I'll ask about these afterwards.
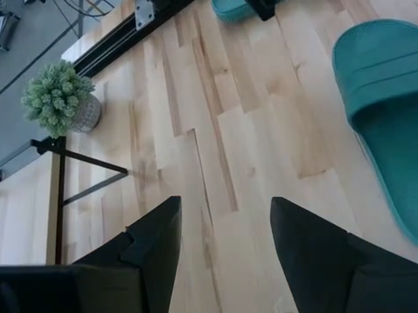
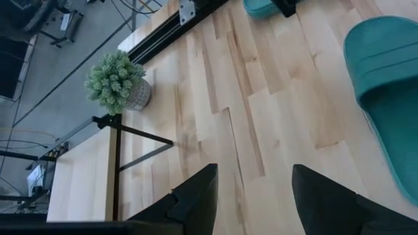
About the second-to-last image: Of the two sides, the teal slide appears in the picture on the right.
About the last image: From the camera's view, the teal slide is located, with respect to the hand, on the right.
